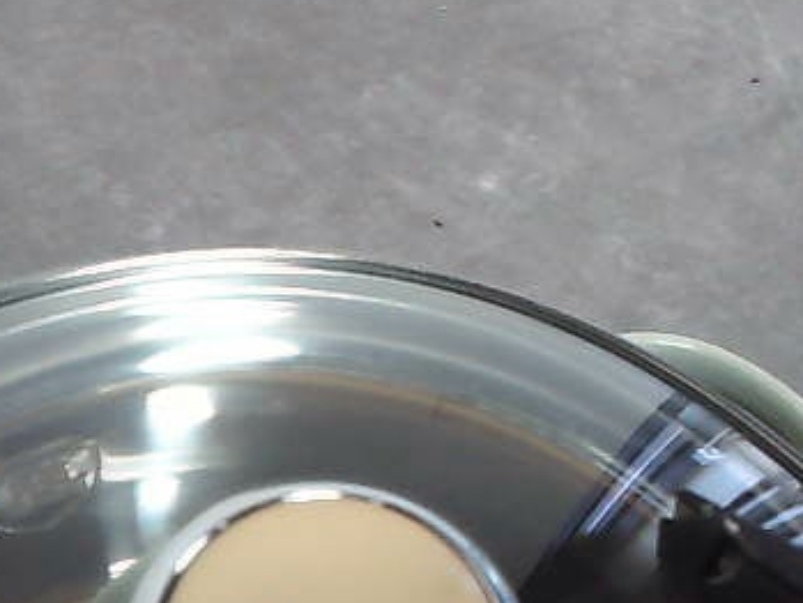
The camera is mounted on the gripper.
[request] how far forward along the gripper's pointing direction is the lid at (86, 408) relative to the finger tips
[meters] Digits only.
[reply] 0.07
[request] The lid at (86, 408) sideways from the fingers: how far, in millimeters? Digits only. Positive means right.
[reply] -46
